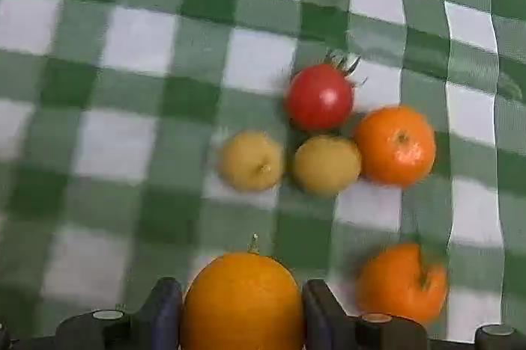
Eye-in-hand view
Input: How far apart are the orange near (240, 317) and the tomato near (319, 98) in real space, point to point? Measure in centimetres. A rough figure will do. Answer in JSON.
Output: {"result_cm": 15}
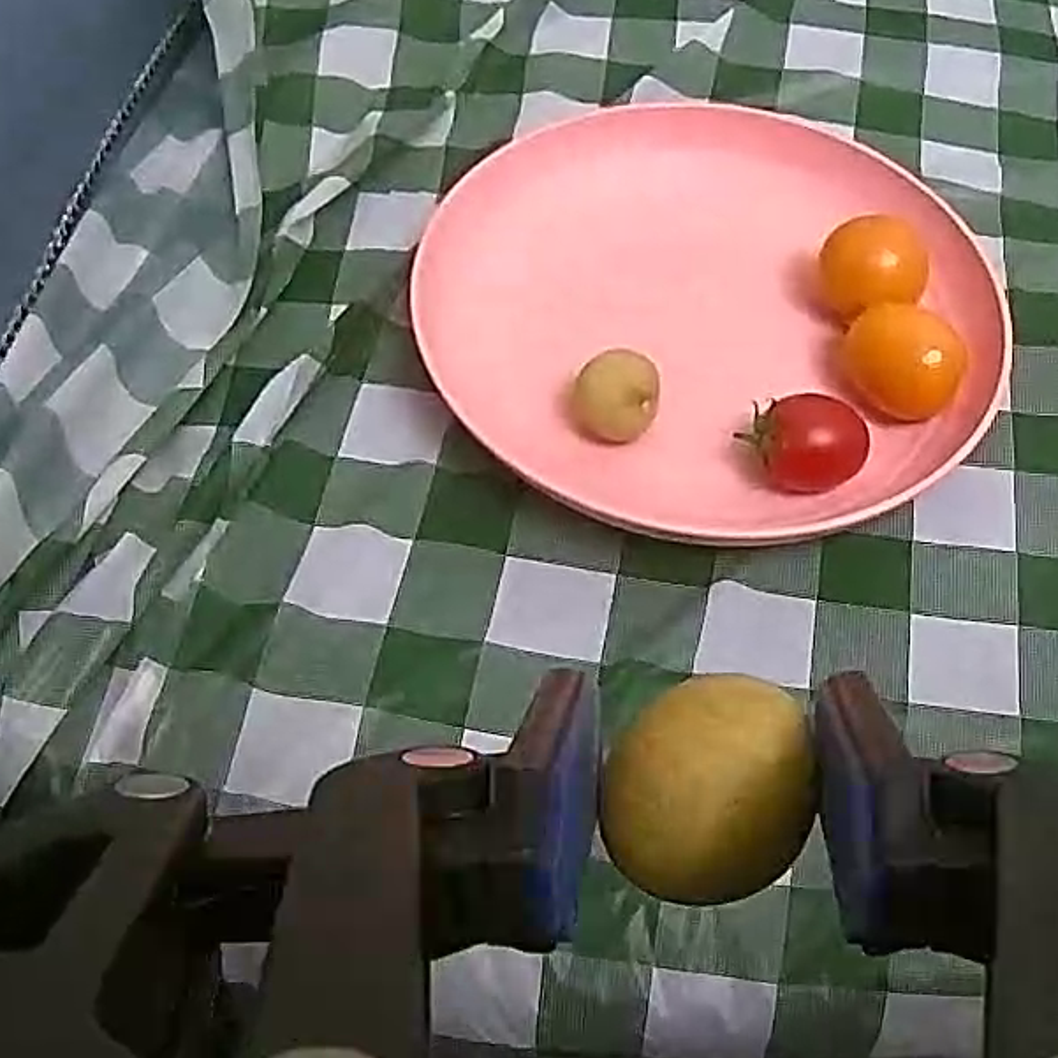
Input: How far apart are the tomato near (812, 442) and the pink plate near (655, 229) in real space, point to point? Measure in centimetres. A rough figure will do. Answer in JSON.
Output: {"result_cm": 12}
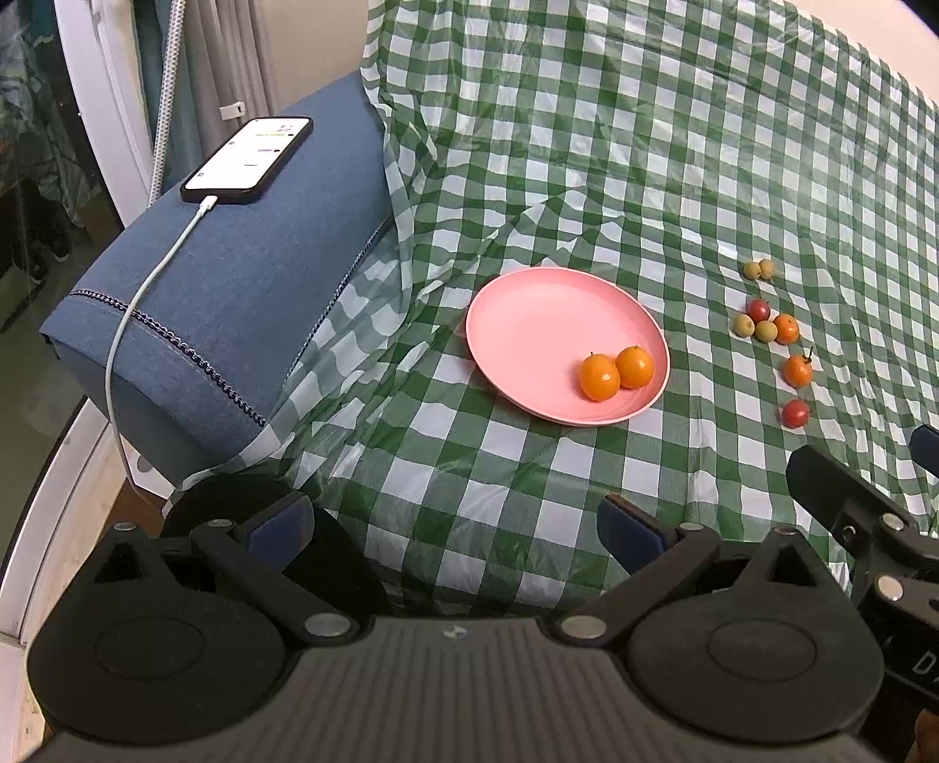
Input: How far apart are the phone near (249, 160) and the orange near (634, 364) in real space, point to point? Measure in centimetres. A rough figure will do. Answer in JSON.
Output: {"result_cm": 38}
